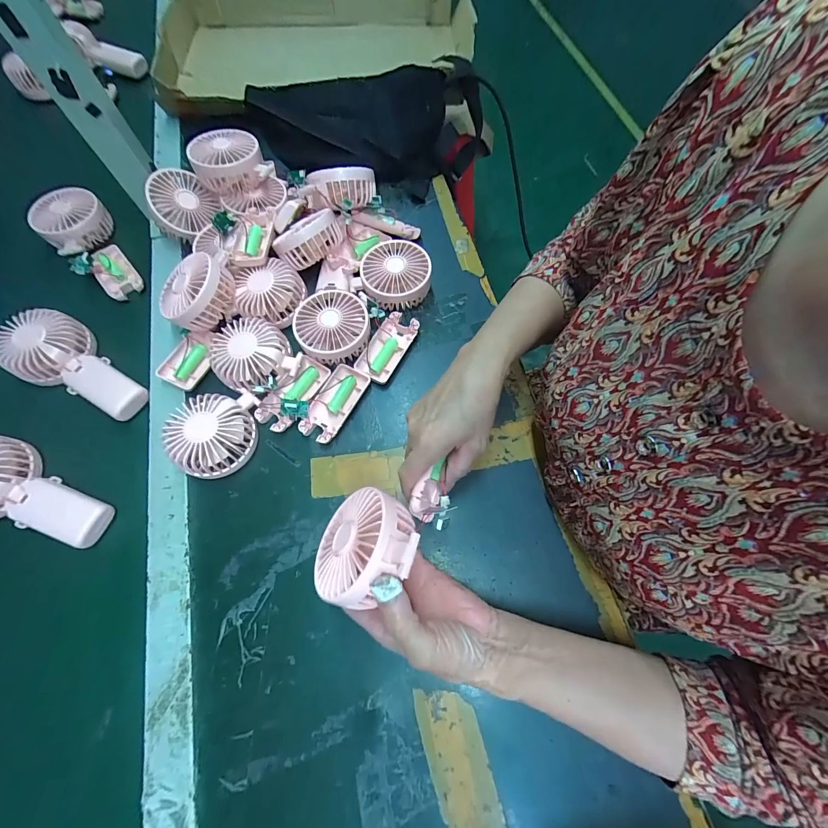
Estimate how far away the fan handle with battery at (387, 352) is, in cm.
43.3
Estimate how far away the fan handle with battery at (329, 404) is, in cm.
40.5
